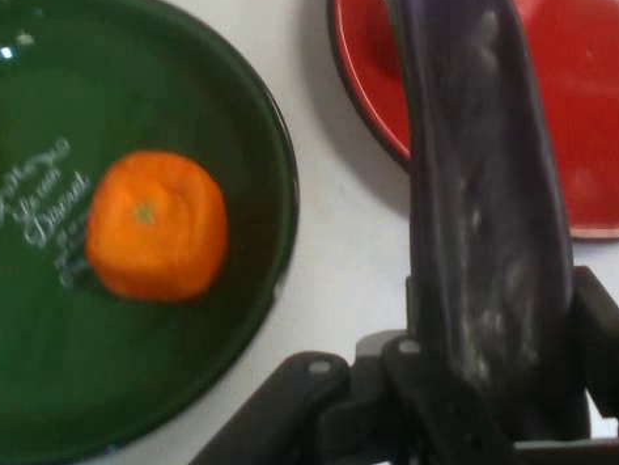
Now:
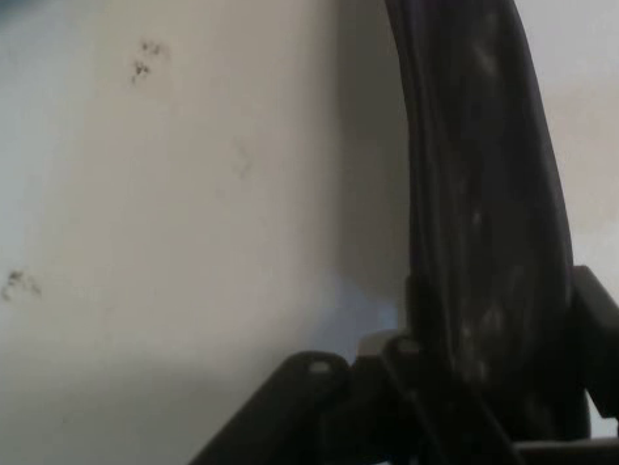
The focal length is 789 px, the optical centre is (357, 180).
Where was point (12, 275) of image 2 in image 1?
out of view
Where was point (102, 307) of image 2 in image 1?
out of view
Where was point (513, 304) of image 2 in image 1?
moved
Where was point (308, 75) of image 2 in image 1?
hidden
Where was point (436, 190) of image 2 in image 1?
moved
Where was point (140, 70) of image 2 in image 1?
hidden
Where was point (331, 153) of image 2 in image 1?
out of view
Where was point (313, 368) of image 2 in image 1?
on the gripper
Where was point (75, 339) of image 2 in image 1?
out of view
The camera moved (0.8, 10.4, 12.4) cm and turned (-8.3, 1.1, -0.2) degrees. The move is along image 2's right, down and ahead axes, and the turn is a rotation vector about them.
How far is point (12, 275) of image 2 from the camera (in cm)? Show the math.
Same point in image 1: out of view, so can't triangulate
Depth by eye ≈ 22.4 cm
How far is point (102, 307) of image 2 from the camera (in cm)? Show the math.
Same point in image 1: out of view, so can't triangulate
Depth by eye ≈ 22.5 cm
